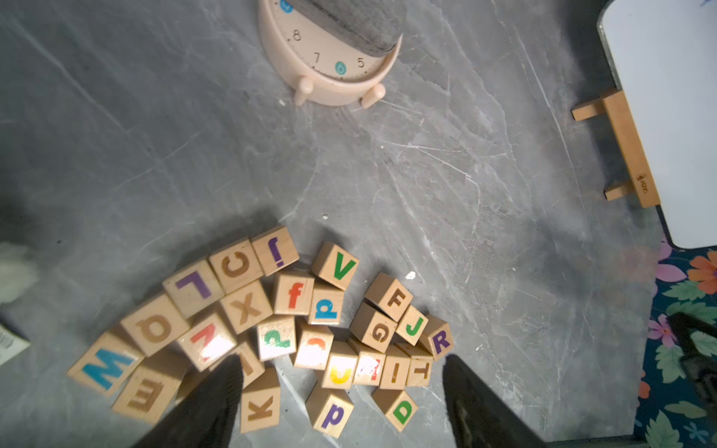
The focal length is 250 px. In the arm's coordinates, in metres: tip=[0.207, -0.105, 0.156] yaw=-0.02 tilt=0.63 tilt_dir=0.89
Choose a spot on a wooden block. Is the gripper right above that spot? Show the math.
Wooden block: at (334, 266)
Spot straight below the gripper: (288, 295)
Gap right in the picture ≈ 0.039 m
Gap up in the picture ≈ 0.019 m
Picture right, in the arm's axes = (cos(yaw), sin(yaw)) = (cos(-0.02), sin(-0.02)) = (1.000, -0.020)
Picture up, in the arm's axes = (-sin(yaw), cos(yaw)) = (0.020, 1.000)
Move = gap right · picture right + gap up · picture up = 0.039 · (1.000, -0.020) + 0.019 · (0.020, 1.000) = (0.039, 0.018) m
New position = tip + move = (0.207, -0.105) + (0.039, 0.018) = (0.246, -0.087) m
Length of the move = √(0.039² + 0.018²) = 0.043 m
Lined up (within 0.02 m)? 0.043 ≥ 0.02, so no
